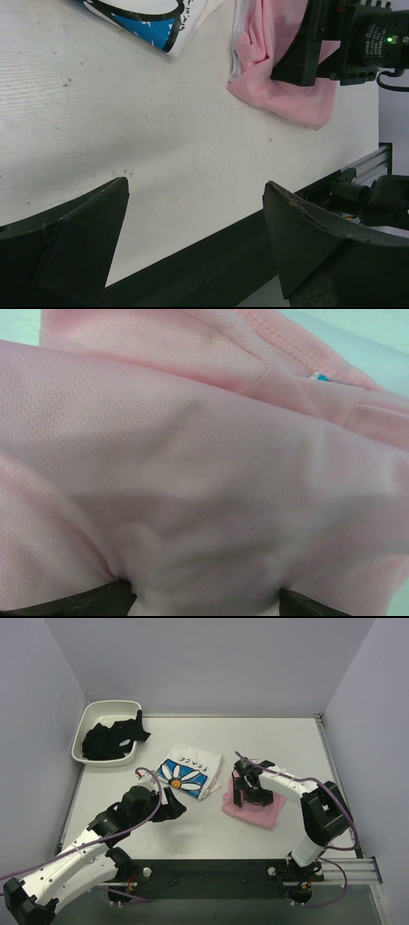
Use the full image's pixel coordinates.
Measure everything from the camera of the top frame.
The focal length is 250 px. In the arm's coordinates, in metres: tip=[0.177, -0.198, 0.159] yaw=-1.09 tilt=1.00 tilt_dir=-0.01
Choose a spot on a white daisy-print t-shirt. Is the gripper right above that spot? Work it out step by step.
White daisy-print t-shirt: at (153, 16)
Going straight down, the gripper lands at: (119, 166)
Error right in the image ≈ 0.022 m
Error up in the image ≈ 0.148 m
Image right, in the arm's axes = (cos(yaw), sin(yaw)) = (cos(-1.09), sin(-1.09)) = (0.462, -0.887)
Image up, in the arm's axes = (-sin(yaw), cos(yaw)) = (0.887, 0.462)
Move = error right × image right + error up × image up = 0.022 × (0.462, -0.887) + 0.148 × (0.887, 0.462) = (0.141, 0.049) m
Goal = tip + move = (0.177, -0.198) + (0.141, 0.049) = (0.318, -0.149) m
Length of the move = √(0.141² + 0.049²) = 0.149 m
Lined up (within 0.02 m)? 0.149 ≥ 0.02, so no
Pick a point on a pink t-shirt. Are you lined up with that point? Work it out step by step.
Pink t-shirt: at (300, 102)
Going straight down, the gripper lands at: (119, 166)
Error right in the image ≈ 0.262 m
Error up in the image ≈ 0.089 m
Image right, in the arm's axes = (cos(yaw), sin(yaw)) = (cos(-1.09), sin(-1.09)) = (0.462, -0.887)
Image up, in the arm's axes = (-sin(yaw), cos(yaw)) = (0.887, 0.462)
Move = error right × image right + error up × image up = 0.262 × (0.462, -0.887) + 0.089 × (0.887, 0.462) = (0.200, -0.191) m
Goal = tip + move = (0.177, -0.198) + (0.200, -0.191) = (0.377, -0.389) m
Length of the move = √(0.200² + (-0.191)²) = 0.277 m
Lined up (within 0.02 m)? 0.277 ≥ 0.02, so no
